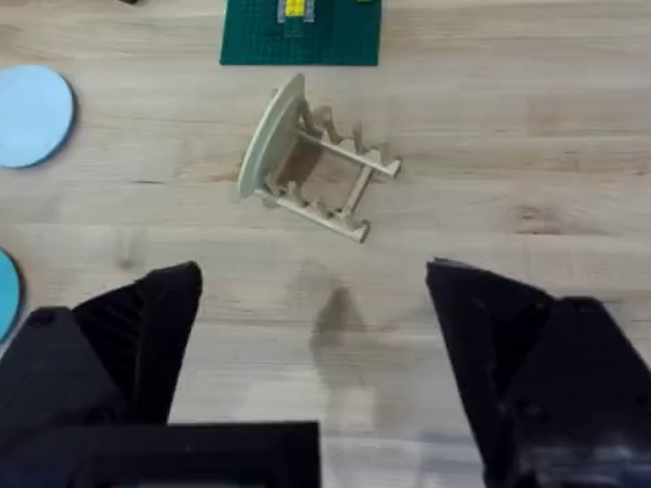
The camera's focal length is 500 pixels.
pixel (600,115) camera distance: 451 millimetres
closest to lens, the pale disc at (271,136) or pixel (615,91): the pale disc at (271,136)
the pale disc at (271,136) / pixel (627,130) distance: 316 millimetres
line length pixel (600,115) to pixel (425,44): 172 millimetres
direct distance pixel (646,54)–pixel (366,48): 253 millimetres
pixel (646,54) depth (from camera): 456 millimetres
